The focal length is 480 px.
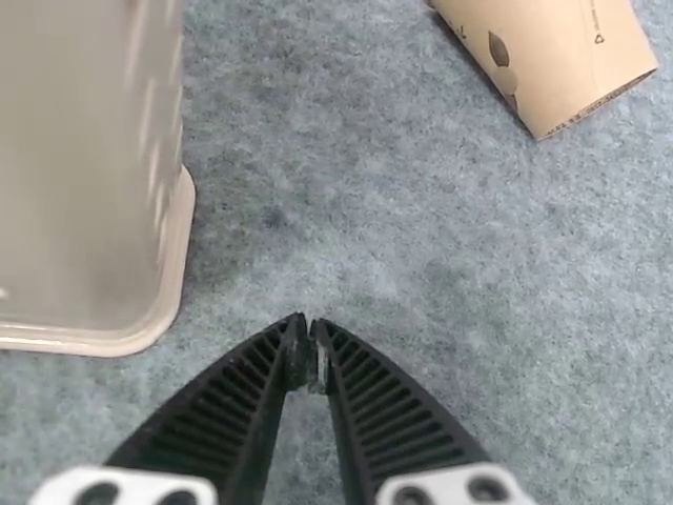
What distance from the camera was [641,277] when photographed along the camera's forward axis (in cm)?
21.6

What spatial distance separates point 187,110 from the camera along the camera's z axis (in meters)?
0.185

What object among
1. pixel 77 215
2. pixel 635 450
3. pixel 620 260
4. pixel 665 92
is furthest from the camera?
pixel 665 92

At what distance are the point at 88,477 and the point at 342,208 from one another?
0.437ft

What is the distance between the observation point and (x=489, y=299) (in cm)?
19.1

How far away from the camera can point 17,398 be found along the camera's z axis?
14.0cm

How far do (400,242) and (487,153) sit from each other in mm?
66

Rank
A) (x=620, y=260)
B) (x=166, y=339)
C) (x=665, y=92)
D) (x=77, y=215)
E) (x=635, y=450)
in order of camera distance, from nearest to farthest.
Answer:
(x=77, y=215), (x=166, y=339), (x=635, y=450), (x=620, y=260), (x=665, y=92)

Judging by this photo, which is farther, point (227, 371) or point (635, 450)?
point (635, 450)

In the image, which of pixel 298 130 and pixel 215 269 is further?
pixel 298 130

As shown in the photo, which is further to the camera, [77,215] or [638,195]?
[638,195]

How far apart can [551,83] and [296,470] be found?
0.177m

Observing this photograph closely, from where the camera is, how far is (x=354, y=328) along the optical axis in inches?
6.78

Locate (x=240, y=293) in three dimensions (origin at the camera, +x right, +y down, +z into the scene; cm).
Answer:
(-3.2, 1.6, 16.6)

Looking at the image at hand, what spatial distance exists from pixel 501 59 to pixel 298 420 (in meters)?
0.170

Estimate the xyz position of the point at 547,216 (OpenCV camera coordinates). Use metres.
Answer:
(0.096, -0.014, 0.213)

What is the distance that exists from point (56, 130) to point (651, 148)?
0.276m

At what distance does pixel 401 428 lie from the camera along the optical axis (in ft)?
0.294

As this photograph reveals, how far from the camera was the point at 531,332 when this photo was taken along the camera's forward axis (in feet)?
0.625

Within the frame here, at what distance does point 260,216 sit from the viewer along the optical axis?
0.584 ft

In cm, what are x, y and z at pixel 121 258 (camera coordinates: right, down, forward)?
(-4.8, 0.2, 10.9)

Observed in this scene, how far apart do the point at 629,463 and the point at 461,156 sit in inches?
5.45

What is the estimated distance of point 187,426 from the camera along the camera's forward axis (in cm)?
8.8
